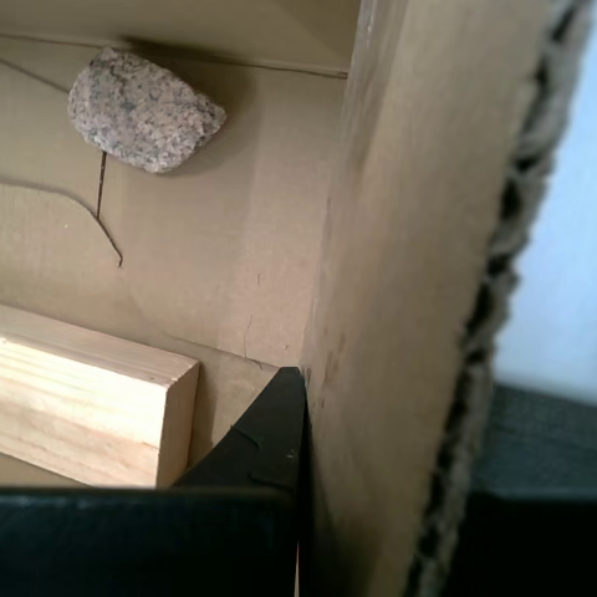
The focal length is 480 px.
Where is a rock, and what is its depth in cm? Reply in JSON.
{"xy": [131, 106], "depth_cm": 19.1}
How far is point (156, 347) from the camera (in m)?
0.234
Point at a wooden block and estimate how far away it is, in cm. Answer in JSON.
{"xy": [88, 404], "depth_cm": 20.8}
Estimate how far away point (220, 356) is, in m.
0.227
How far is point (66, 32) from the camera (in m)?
0.207
